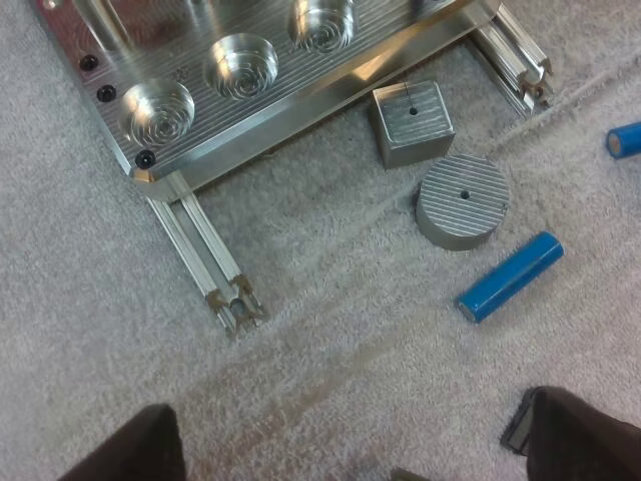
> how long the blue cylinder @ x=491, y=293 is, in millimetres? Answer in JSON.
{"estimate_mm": 68}
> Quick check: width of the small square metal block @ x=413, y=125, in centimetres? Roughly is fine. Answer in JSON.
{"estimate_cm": 4}
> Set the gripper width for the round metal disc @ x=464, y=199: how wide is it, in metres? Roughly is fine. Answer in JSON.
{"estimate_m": 0.05}
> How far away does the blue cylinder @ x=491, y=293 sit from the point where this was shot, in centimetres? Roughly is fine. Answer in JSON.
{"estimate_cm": 34}
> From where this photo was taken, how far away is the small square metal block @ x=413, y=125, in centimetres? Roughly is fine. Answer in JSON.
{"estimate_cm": 35}
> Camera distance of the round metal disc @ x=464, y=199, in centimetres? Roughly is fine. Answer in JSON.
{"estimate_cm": 34}
